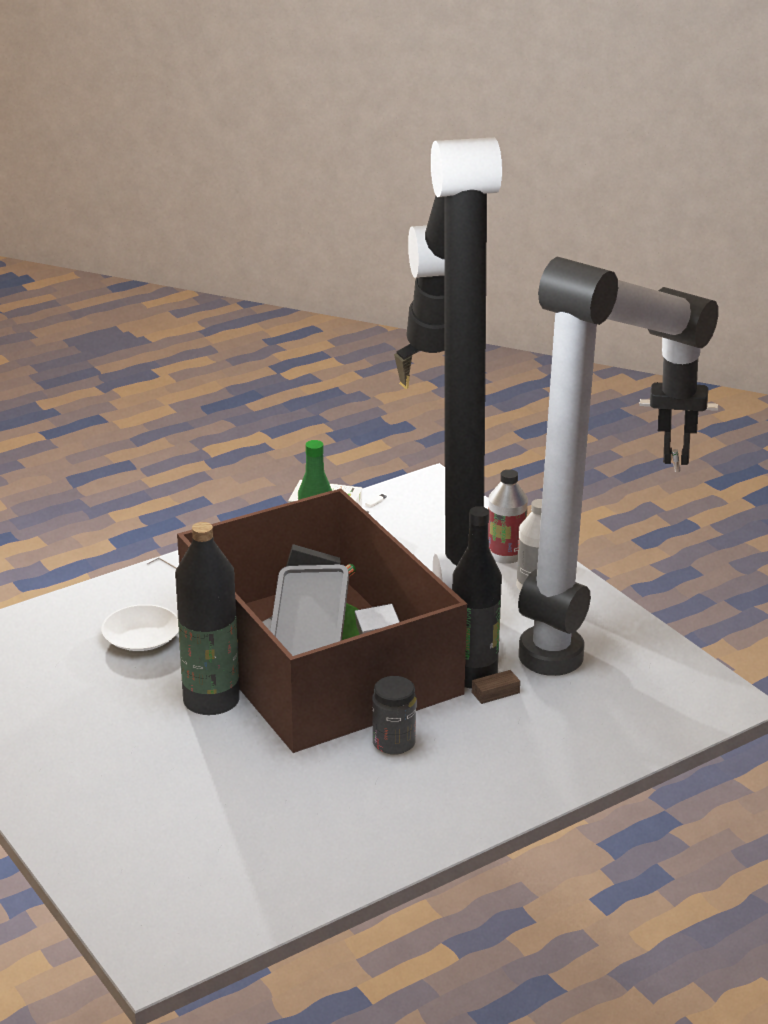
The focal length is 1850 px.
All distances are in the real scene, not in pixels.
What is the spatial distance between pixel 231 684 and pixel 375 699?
243 mm

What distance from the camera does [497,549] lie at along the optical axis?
3.20 meters

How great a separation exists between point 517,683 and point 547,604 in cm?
13.1

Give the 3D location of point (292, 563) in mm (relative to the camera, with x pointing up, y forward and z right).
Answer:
(-82, 2944, -146)

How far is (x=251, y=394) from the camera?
18.413ft

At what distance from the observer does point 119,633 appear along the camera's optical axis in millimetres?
3014

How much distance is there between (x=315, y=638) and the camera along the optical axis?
2.84 m

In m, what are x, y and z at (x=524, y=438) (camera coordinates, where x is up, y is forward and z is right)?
(0.214, 5.381, 0.409)

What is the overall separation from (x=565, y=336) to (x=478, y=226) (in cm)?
21.7

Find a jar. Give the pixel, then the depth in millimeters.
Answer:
(394, 715), 2709 millimeters

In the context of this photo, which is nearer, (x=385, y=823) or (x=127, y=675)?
(x=385, y=823)

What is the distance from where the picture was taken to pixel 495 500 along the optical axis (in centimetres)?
316.4

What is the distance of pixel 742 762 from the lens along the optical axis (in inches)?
161.27

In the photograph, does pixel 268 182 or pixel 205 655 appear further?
pixel 268 182

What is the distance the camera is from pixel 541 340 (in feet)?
19.17

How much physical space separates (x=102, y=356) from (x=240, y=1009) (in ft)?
9.30

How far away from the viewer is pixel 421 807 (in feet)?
8.70

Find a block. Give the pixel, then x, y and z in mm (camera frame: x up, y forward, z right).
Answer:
(495,686), at (-270, 2862, 173)

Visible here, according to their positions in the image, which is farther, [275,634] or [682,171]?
[682,171]
